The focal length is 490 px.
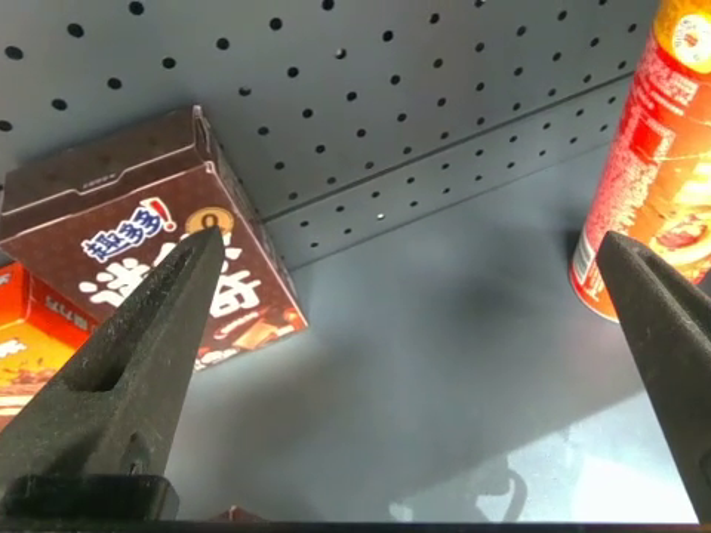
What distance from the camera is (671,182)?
0.212 meters

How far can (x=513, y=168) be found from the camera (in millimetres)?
334

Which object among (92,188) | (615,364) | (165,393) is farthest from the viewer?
(615,364)

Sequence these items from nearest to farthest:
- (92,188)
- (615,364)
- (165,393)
(165,393) → (92,188) → (615,364)

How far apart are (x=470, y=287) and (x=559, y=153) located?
0.116m

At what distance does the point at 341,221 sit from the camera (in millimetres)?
319

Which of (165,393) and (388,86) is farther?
(388,86)

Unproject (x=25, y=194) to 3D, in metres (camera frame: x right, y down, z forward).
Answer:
(-0.137, -0.030, 0.207)

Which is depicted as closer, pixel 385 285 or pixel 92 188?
pixel 92 188

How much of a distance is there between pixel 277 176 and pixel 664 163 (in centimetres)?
19.1

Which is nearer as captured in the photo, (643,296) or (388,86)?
(643,296)

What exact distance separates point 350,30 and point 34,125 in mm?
143

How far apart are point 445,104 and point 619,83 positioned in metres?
0.126

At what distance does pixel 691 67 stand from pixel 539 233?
0.520ft

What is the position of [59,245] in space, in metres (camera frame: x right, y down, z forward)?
(-0.121, -0.009, 0.204)

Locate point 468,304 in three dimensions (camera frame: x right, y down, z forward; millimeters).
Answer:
(75, 24, 317)

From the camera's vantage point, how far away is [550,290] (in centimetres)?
31.1

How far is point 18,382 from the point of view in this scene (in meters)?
0.258

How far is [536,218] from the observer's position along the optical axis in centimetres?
33.2

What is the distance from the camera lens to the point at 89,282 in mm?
225

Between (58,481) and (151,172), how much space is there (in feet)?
0.520

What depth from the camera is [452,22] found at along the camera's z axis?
0.238 metres

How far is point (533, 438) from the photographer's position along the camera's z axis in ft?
0.879
